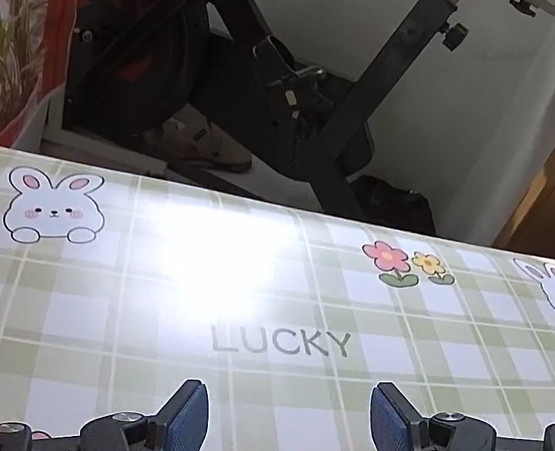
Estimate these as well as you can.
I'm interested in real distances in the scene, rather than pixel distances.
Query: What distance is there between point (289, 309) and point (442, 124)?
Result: 1098 mm.
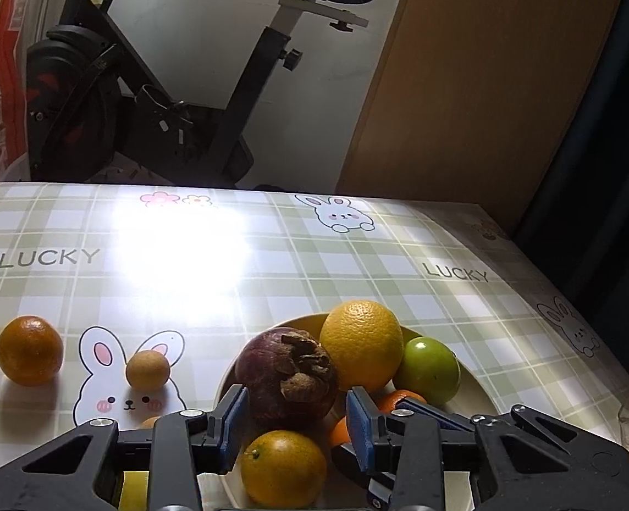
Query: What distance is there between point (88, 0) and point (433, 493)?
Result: 1208 mm.
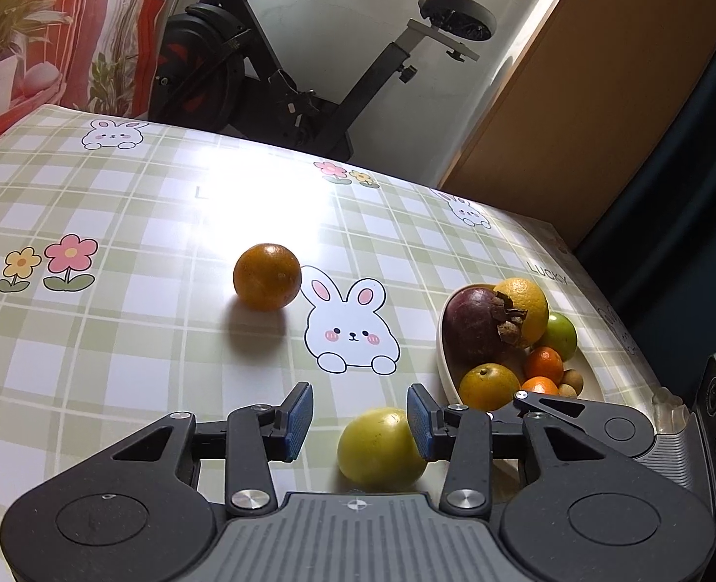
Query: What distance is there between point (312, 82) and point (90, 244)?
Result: 1194 mm.
